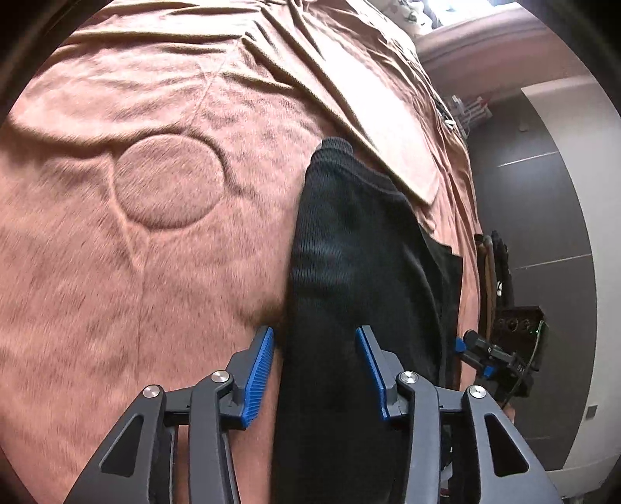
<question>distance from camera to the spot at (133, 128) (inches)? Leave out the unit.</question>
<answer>3</answer>
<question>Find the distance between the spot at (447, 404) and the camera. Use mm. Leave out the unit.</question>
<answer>64</answer>
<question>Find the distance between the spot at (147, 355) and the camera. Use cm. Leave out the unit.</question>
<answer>7</answer>
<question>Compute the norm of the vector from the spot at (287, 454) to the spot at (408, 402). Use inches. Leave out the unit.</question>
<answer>3</answer>
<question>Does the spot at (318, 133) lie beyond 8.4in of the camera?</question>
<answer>No.</answer>
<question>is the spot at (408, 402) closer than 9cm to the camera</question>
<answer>Yes.</answer>
